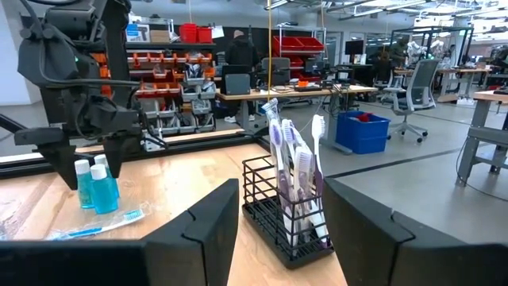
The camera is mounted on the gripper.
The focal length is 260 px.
the toothbrush at pixel (132, 215) relative offset (hand frame) = 224mm to the left, 216mm down, 275mm forward
the blue bottle at pixel (105, 199) relative offset (hand frame) = 277mm to the left, 195mm down, 292mm forward
the white cap at pixel (98, 169) left-right offset relative to the gripper = 280mm to the left
the white cap at pixel (98, 169) along-axis offset from the jaw tips = 295mm
